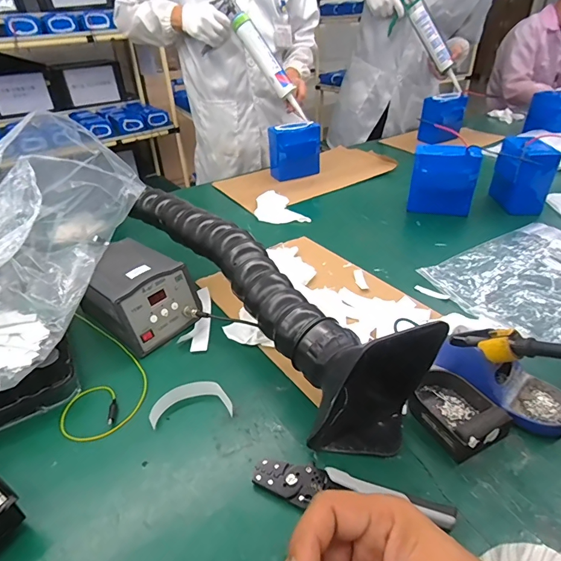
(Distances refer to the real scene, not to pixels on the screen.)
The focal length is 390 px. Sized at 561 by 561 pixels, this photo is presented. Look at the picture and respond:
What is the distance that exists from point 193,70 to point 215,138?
19.4 cm

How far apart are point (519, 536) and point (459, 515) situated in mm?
51

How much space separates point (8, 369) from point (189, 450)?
24.4 centimetres

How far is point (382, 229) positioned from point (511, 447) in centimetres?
51.9

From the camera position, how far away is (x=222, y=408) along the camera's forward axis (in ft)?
1.636

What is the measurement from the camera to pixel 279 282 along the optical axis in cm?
53.5

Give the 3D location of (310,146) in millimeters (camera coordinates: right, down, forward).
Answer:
(84, -383, 1097)

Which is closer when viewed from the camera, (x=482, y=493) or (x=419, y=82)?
(x=482, y=493)

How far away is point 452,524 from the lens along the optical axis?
0.368m

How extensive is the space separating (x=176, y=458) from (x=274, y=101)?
101.0 centimetres

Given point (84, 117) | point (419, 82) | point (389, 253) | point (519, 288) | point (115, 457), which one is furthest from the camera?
point (84, 117)

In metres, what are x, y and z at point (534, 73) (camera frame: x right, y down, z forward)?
(1.152, -0.939, 1.759)

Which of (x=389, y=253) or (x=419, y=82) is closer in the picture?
(x=389, y=253)

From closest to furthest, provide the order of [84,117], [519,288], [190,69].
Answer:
[519,288]
[190,69]
[84,117]

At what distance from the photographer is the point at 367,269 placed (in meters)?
0.753

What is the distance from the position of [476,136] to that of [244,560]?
4.809ft

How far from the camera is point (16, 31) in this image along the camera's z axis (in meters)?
1.565

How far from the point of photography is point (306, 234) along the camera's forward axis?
867 mm

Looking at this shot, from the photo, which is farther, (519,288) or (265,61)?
(265,61)

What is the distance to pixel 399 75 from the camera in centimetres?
133.2

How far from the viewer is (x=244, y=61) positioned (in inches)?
41.76

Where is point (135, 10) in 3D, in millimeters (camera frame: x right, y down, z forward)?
(-393, -730, 1018)

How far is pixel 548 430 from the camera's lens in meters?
0.443
